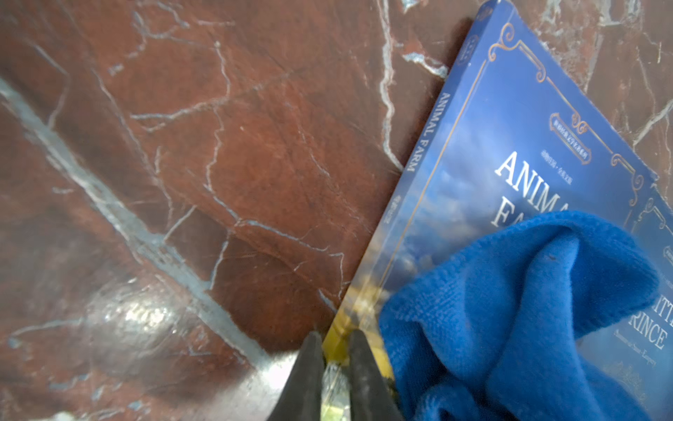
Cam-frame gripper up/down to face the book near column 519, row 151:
Up.
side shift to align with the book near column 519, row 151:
3.5 inches to the right.
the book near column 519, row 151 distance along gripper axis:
2.0 inches.
